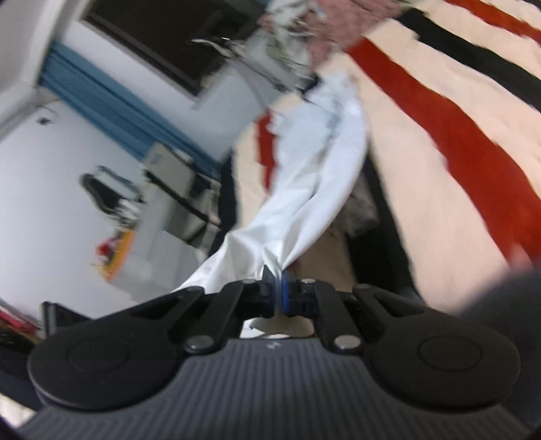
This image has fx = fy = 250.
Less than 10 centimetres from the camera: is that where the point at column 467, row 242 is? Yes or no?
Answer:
no
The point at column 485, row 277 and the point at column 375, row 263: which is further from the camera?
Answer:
point at column 375, row 263
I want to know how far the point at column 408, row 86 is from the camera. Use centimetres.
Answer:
43.3
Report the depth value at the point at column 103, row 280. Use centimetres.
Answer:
135.1
